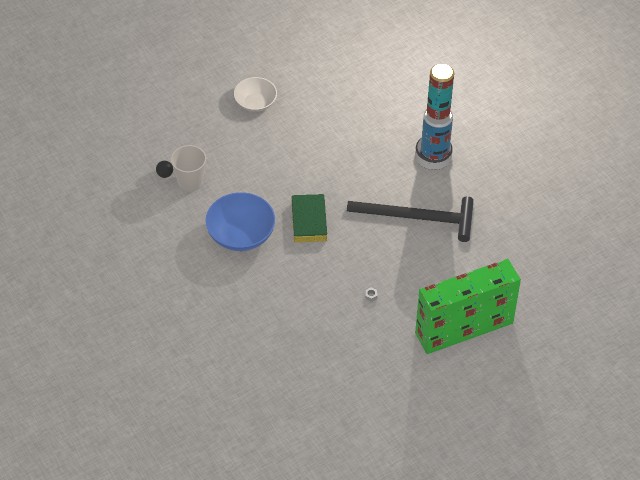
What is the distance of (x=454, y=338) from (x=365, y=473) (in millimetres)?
368

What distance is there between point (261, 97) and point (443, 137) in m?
0.480

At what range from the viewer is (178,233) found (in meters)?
3.917

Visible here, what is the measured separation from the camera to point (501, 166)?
4041mm

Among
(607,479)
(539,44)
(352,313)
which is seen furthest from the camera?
(539,44)

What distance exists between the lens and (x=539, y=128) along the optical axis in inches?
161.87

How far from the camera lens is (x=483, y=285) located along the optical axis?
3.636m

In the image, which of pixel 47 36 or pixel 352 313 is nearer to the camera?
pixel 352 313

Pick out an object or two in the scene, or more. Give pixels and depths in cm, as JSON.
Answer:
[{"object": "can", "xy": [436, 136], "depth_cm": 393.5}]

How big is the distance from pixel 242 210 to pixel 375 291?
368mm

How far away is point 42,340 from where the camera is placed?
147.30 inches

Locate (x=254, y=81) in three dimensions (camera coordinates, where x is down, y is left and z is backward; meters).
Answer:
(-0.376, 0.155, -4.159)

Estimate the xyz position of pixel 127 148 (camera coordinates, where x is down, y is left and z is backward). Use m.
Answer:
(-0.212, 0.446, -4.064)

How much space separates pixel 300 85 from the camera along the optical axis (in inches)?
164.80

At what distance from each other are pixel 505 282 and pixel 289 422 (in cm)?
53.3

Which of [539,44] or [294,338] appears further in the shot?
[539,44]

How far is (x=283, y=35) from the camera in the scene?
428.4cm

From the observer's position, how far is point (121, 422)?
11.881 feet
